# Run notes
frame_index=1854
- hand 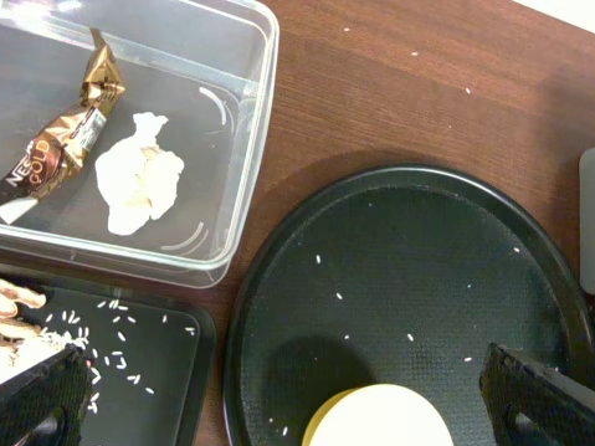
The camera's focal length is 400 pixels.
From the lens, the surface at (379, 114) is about 41.2 centimeters away.
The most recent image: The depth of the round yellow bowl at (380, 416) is 29.7 centimeters.
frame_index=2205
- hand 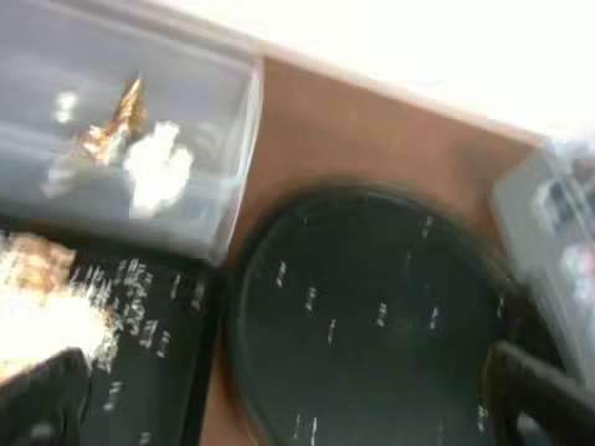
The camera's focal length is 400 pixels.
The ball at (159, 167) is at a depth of 36.7 centimeters.
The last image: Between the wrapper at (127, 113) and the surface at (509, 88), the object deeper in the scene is the surface at (509, 88).
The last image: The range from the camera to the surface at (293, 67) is 61.0 centimeters.
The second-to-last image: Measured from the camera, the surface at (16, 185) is 27.9 centimeters away.
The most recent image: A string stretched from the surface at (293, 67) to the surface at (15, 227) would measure 43.4 centimeters.
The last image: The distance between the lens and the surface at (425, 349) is 40.1 centimeters.
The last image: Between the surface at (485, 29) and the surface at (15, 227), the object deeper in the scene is the surface at (485, 29).
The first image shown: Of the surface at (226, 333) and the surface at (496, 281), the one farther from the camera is the surface at (496, 281).
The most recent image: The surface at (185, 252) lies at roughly 37.2 centimeters from the camera.
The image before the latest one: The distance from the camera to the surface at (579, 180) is 46.9 centimeters.
